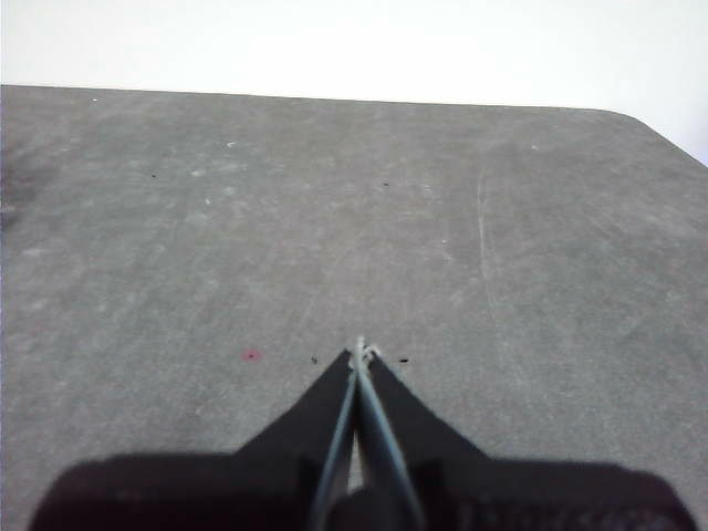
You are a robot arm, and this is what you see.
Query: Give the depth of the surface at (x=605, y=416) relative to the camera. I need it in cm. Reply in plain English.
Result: The distance between the lens and the surface at (x=605, y=416) is 27.3 cm.
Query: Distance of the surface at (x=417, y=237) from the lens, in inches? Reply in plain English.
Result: Relative to the camera, the surface at (x=417, y=237) sits at a depth of 16.4 in.
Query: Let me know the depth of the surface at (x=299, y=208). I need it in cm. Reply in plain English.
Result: The range from the camera to the surface at (x=299, y=208) is 44.8 cm.
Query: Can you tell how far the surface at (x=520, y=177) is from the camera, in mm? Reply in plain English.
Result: The z-distance from the camera to the surface at (x=520, y=177) is 529 mm.
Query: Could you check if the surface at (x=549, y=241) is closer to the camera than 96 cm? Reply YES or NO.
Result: YES.
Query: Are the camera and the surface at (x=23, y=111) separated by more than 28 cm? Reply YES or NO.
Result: YES.
